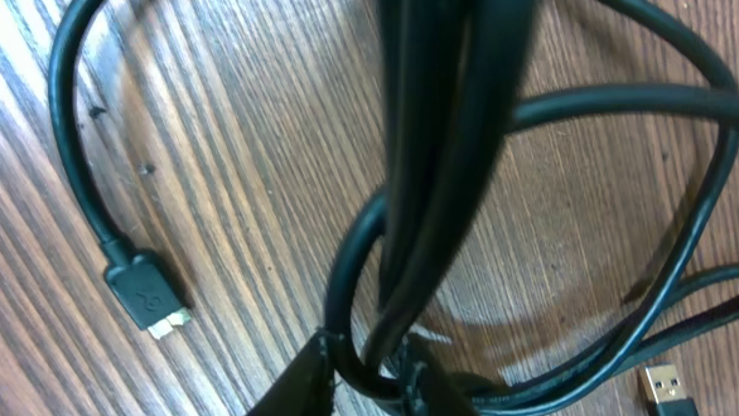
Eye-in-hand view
What is the distance between the camera and pixel 284,289? Answer in a sentence.
As far as I can tell, pixel 284,289 is 134 mm from the camera.

Could you estimate how far pixel 48,392 is from the camera? Answer in a sentence.
The camera sees pixel 48,392 at a depth of 133 mm.

Depth estimate for pixel 314,211, please. Answer in a sentence.
The camera is separated from pixel 314,211 by 129 mm.

Estimate the distance from the camera to pixel 482,398. Answer in a sentence.
Looking through the camera, pixel 482,398 is about 140 mm away.

Between pixel 184,411 and pixel 0,136, which is nearer the lens? Answer in a sentence.
Of pixel 0,136 and pixel 184,411, the one in front from the camera's view is pixel 0,136.

